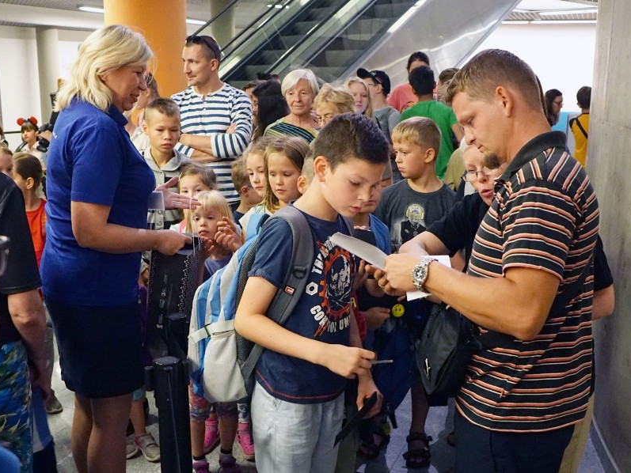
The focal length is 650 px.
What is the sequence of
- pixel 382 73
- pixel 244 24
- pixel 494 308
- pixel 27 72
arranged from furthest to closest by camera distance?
pixel 27 72 → pixel 244 24 → pixel 382 73 → pixel 494 308

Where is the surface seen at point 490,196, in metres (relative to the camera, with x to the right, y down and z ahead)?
(0.61, -0.14, 2.26)

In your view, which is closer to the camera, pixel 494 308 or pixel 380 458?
pixel 494 308

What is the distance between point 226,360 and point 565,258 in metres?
1.12

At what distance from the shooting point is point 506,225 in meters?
1.51

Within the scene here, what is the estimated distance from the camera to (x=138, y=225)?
2328 millimetres

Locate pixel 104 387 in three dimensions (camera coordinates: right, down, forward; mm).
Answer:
(-759, 544, 2322)

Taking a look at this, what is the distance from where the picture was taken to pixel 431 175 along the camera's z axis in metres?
3.38

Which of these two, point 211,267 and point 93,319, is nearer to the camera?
point 93,319

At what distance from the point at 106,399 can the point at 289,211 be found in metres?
1.05

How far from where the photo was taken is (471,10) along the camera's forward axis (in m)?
11.2

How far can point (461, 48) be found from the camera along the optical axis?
11.2m

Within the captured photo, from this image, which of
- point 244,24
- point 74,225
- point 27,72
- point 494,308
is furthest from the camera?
point 27,72

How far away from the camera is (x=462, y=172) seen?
4.33m

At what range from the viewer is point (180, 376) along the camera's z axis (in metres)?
2.20

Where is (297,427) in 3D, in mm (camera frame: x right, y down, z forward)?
(-55, 576, 1955)

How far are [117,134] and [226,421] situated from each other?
4.81ft

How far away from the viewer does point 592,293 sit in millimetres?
1638

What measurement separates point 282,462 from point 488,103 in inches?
47.8

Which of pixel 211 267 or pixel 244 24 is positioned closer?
pixel 211 267

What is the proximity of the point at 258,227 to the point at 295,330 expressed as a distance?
1.54 ft

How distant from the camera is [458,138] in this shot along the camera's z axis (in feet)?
17.9

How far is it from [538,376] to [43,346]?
1.48m
